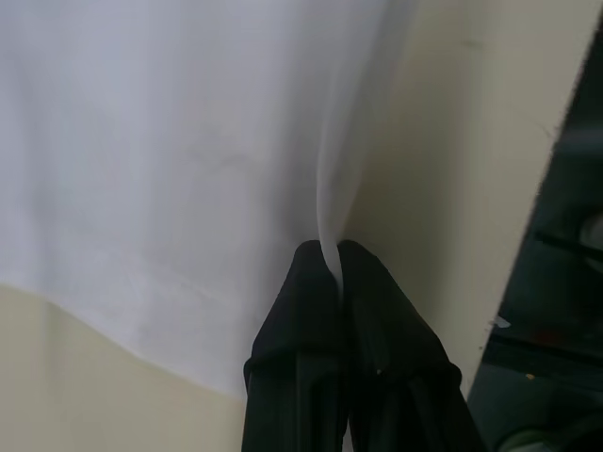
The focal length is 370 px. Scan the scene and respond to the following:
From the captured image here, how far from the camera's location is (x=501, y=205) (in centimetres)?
8.7

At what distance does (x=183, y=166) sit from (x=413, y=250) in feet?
0.204

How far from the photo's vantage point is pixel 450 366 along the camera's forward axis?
62mm

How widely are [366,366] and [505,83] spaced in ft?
0.224

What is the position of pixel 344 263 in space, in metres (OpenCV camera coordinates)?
(0.009, 0.007, 0.074)

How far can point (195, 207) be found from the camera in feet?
0.319

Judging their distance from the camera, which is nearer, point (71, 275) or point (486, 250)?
point (486, 250)

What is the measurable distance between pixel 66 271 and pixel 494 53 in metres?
0.131

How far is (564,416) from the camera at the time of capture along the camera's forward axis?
806 mm

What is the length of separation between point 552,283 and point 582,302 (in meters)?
0.073

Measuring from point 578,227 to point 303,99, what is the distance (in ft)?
2.958

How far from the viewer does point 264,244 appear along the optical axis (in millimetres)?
95

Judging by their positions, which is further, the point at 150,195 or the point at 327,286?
the point at 150,195

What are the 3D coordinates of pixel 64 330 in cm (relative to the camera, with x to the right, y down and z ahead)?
(-7.7, 3.4, 12.0)

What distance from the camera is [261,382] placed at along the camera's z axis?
60 millimetres

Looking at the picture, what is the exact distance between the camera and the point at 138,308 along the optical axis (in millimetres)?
109

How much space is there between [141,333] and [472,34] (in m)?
0.117

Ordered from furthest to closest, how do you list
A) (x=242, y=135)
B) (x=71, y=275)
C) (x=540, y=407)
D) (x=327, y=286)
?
(x=540, y=407) > (x=71, y=275) > (x=242, y=135) > (x=327, y=286)

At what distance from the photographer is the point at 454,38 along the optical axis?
0.265 feet

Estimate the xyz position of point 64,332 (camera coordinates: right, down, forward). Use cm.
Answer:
(-7.7, 3.4, 12.0)

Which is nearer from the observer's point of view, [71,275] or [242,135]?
[242,135]

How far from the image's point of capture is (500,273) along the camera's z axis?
0.088m

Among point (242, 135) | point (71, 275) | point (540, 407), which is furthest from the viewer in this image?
point (540, 407)
